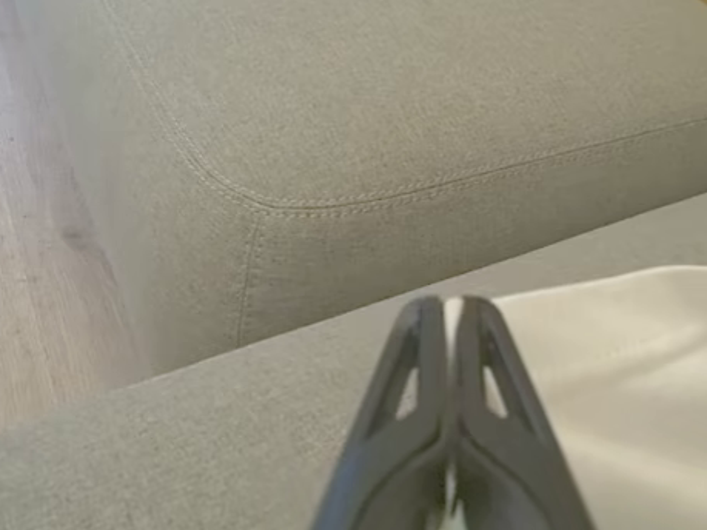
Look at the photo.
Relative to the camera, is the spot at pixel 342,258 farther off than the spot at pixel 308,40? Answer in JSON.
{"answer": false}
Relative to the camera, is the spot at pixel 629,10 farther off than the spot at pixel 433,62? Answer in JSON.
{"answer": true}
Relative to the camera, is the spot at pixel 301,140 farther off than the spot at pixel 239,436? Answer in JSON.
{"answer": true}
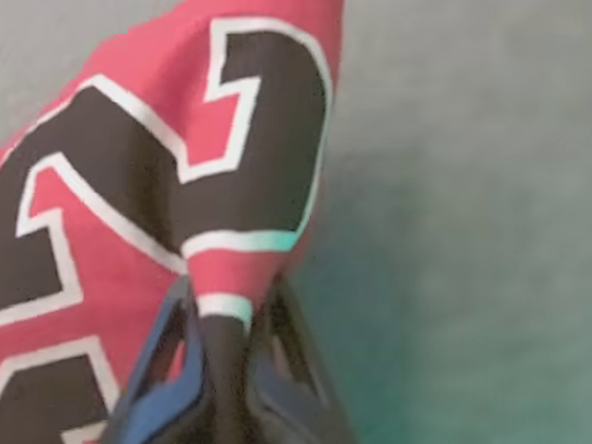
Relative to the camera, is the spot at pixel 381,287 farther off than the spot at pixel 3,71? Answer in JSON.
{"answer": false}
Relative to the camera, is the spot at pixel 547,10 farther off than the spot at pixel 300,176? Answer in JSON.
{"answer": true}
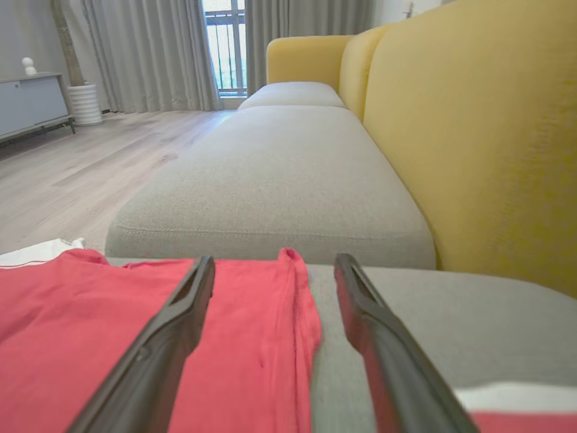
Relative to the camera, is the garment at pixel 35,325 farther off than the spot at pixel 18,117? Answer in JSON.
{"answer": false}
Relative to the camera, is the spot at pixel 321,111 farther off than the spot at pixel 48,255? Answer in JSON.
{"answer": true}
